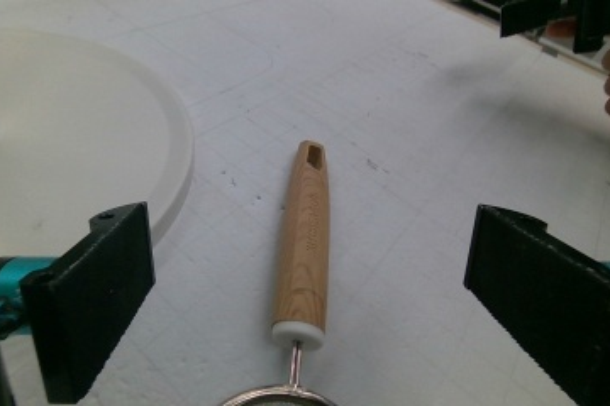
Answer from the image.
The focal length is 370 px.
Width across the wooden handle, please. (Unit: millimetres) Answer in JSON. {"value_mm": 21}
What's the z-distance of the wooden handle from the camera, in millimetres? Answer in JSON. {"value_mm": 163}
